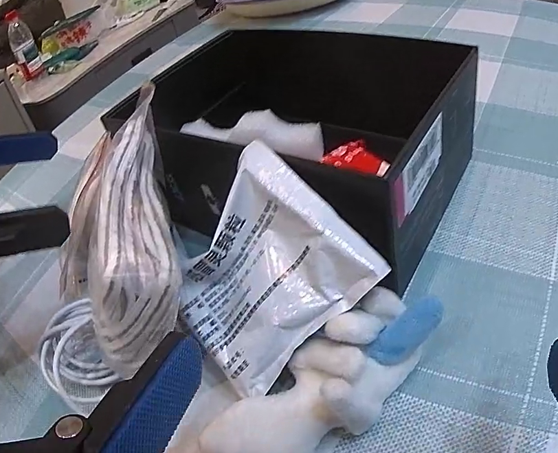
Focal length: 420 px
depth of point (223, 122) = 29.1cm
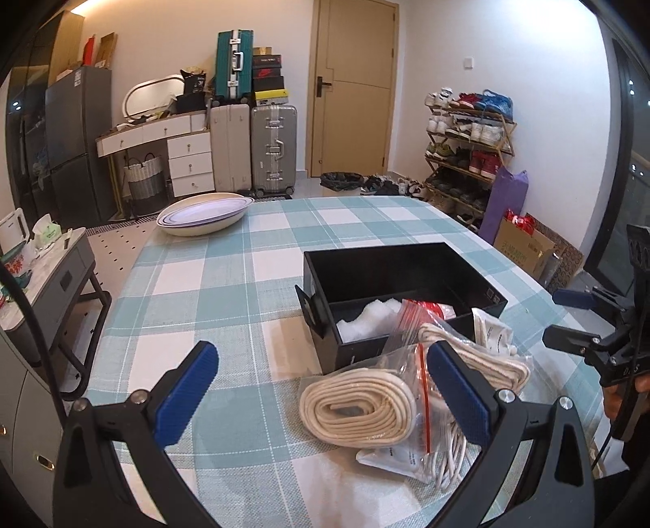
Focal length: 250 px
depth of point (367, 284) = 28.6cm
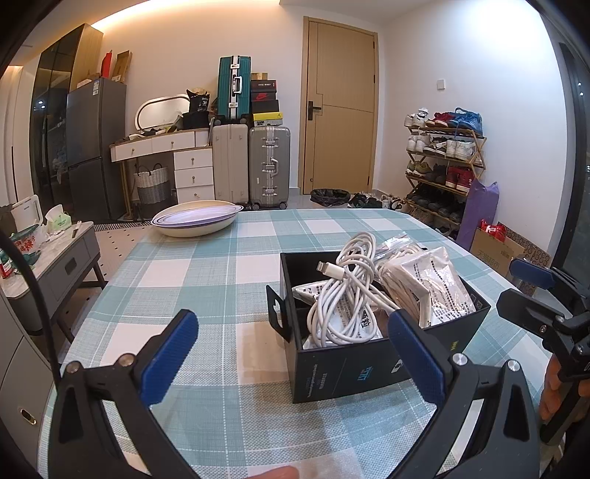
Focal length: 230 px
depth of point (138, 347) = 17.5cm
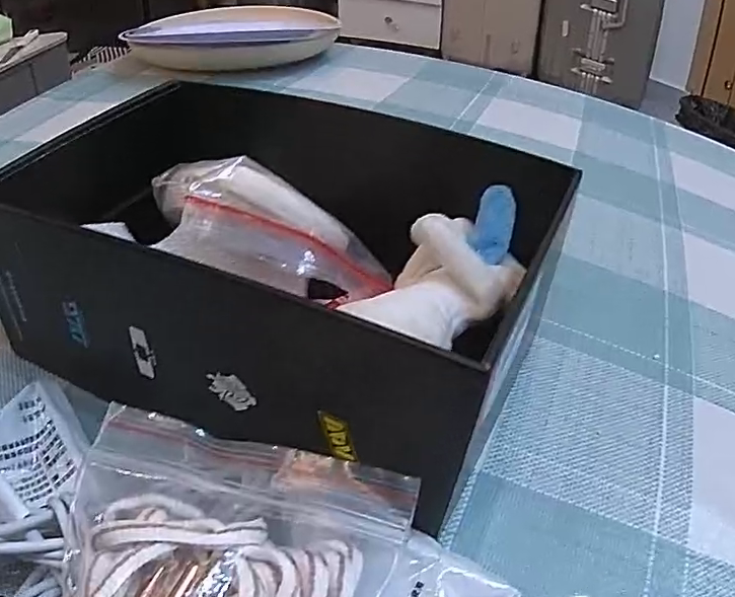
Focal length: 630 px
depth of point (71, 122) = 42.0cm
